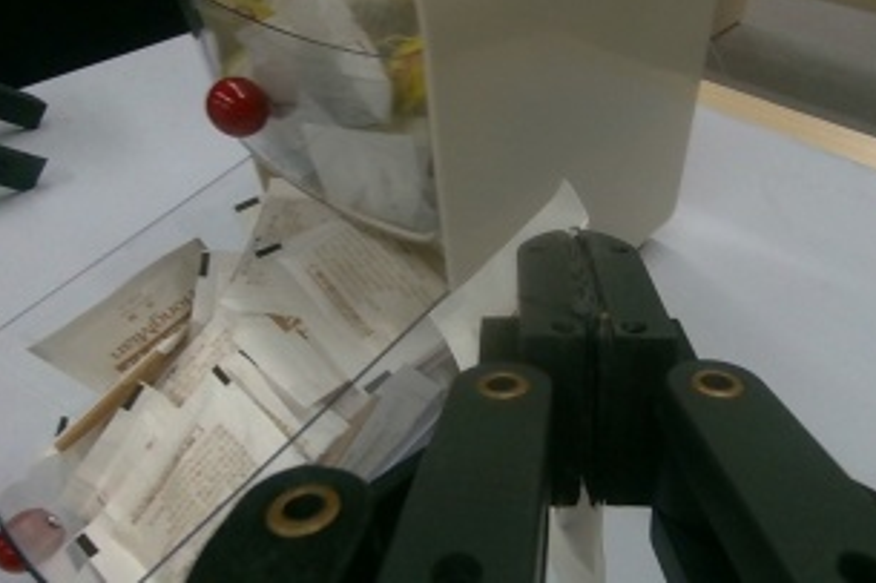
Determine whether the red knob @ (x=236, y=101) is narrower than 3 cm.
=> Yes.
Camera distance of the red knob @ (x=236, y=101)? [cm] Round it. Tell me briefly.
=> It's roughly 18 cm from the lens.
